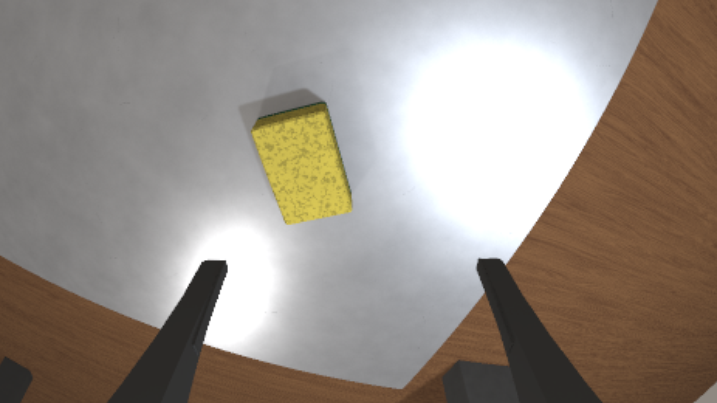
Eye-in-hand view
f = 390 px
estimated depth of the spot at (126, 188) = 409 millimeters
the spot at (39, 347) depth value = 1704 millimeters
camera depth of the sponge at (302, 163) = 365 millimeters
